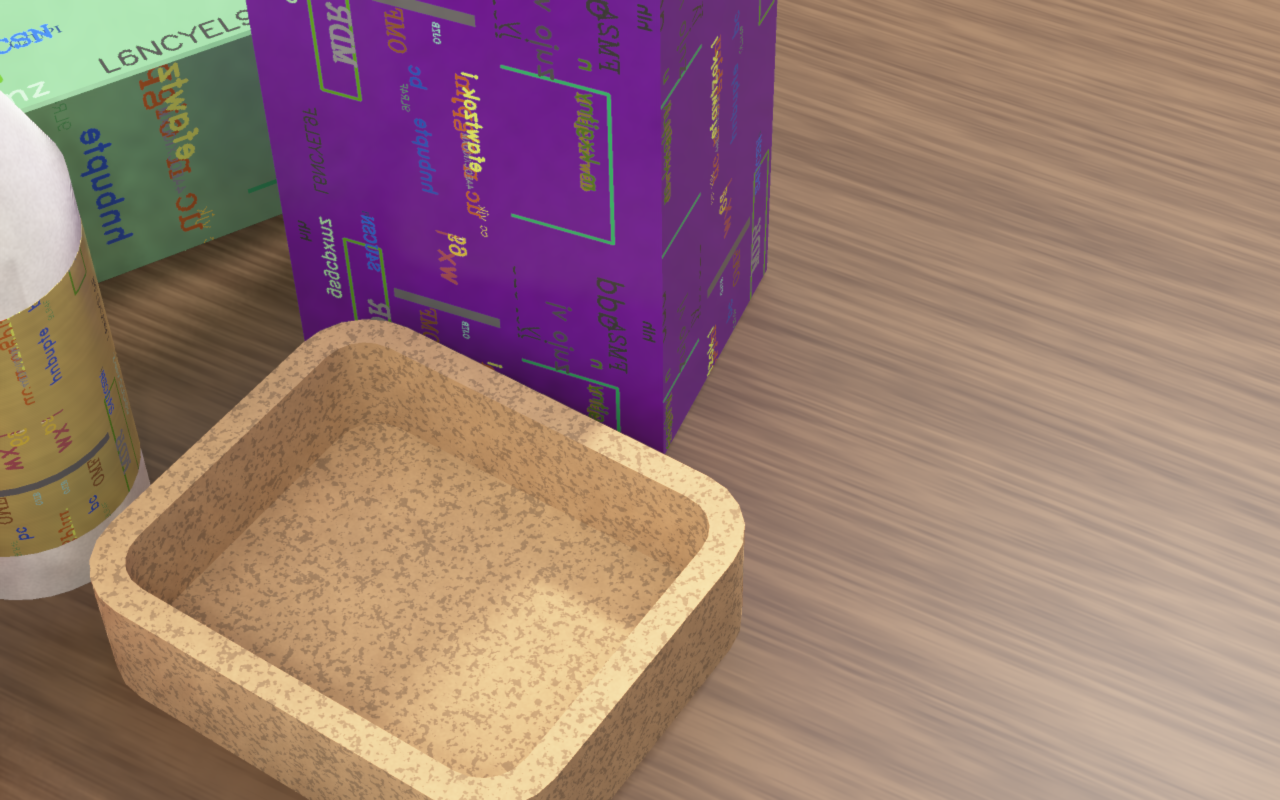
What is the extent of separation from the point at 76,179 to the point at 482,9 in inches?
5.50

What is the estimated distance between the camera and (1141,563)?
49.8 centimetres

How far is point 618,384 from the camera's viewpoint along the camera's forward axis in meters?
0.51

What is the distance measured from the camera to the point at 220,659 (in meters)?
0.45

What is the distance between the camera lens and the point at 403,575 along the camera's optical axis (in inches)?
19.47

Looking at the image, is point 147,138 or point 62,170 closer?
point 62,170

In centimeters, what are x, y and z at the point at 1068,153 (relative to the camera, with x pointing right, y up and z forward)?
(11.1, 6.4, 59.0)

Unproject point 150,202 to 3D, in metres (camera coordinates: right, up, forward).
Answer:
(-0.119, 0.048, 0.553)

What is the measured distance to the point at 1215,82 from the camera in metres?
0.61

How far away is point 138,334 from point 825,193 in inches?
6.91

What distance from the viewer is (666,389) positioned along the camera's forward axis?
0.51 meters

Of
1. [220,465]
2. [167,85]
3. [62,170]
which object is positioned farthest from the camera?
[167,85]

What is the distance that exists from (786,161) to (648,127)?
0.14 metres

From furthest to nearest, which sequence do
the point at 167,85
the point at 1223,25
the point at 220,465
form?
the point at 1223,25 > the point at 167,85 > the point at 220,465

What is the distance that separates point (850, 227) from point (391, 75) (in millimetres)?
149

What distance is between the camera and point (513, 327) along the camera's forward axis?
0.51m

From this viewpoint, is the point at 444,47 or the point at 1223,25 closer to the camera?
the point at 444,47

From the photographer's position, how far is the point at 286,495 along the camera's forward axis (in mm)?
511

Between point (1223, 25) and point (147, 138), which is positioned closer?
point (147, 138)

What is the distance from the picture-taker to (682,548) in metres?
0.49

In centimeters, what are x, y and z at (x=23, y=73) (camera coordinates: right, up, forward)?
(-14.3, 7.5, 52.5)

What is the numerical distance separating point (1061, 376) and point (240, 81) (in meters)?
0.21

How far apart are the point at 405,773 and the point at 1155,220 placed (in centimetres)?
25.4
